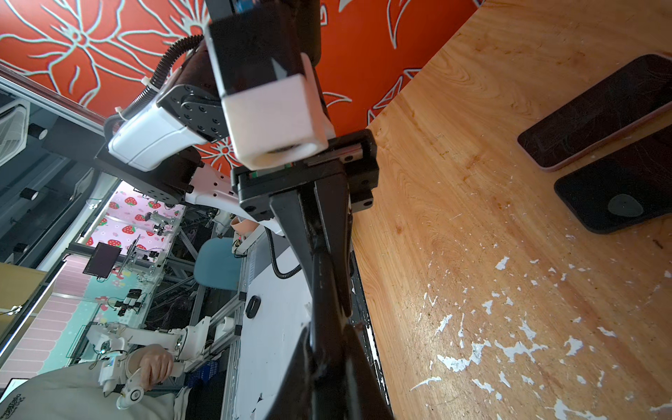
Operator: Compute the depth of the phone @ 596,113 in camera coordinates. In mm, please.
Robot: 292 millimeters
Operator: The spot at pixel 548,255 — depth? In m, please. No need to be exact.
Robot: 0.28 meters
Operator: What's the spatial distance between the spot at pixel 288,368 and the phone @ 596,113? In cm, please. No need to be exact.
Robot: 44 centimeters
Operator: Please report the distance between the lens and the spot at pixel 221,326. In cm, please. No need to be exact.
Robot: 91 centimeters
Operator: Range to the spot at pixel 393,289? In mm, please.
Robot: 419 millimeters
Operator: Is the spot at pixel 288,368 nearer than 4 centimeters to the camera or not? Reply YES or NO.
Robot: NO
